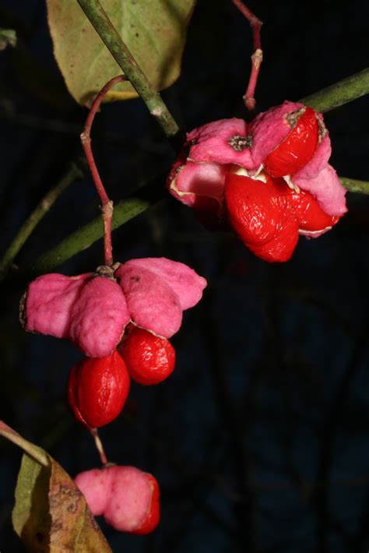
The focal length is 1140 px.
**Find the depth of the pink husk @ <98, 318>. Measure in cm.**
7.7cm

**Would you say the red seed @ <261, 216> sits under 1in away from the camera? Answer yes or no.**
no

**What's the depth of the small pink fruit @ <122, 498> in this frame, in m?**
0.094m

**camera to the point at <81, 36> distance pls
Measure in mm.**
92mm

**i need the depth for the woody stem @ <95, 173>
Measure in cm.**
7.9cm

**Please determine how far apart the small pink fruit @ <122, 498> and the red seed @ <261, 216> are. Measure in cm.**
3.0cm

